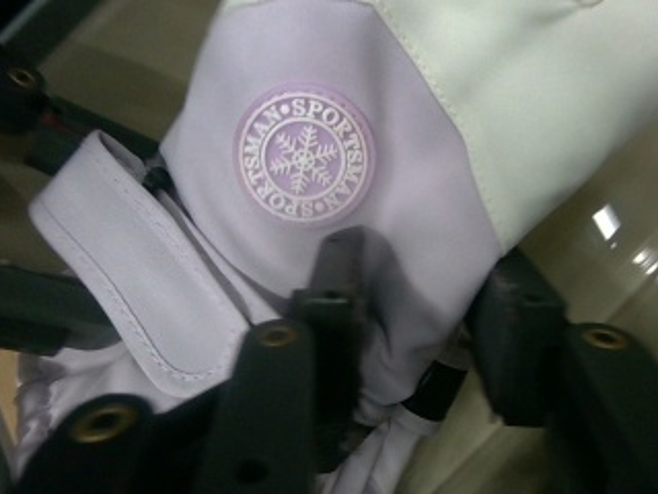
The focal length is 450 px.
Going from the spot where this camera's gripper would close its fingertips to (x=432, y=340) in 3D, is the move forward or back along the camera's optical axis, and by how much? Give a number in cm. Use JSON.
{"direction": "back", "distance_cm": 2.2}

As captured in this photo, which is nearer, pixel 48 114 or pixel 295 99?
pixel 295 99

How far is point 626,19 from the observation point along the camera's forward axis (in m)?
0.070

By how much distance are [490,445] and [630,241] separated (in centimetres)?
8.4

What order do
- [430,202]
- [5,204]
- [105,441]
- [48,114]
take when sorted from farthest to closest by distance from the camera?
[5,204] > [48,114] > [430,202] > [105,441]

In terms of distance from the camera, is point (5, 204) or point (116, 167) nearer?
point (116, 167)

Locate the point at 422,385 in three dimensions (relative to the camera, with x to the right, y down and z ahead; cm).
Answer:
(2.1, 3.1, 9.9)

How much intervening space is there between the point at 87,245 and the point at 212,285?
0.087ft

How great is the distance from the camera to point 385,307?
90mm

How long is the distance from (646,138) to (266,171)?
0.143 meters

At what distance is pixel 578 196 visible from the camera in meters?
0.152

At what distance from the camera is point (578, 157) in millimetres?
77

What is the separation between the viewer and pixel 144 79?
17.4 centimetres

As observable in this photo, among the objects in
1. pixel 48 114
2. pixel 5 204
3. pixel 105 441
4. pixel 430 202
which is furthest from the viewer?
pixel 5 204

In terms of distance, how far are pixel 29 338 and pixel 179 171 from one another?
0.052 metres

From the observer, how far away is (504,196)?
0.260 feet

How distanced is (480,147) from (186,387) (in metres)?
0.071

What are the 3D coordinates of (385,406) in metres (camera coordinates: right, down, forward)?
(0.013, 0.035, 0.098)

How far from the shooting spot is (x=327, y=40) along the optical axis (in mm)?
78

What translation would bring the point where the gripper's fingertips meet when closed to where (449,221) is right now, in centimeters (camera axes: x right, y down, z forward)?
(0.3, -1.3, -3.0)

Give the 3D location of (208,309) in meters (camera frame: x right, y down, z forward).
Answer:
(-0.023, 0.012, 0.089)

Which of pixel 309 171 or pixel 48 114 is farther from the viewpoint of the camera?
pixel 48 114

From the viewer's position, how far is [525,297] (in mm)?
72

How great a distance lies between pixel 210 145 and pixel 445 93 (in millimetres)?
46

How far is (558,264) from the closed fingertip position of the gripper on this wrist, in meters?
0.072

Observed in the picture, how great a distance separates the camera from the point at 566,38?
0.071m

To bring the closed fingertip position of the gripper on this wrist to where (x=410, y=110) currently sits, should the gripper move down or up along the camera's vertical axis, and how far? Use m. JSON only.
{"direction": "up", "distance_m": 0.033}
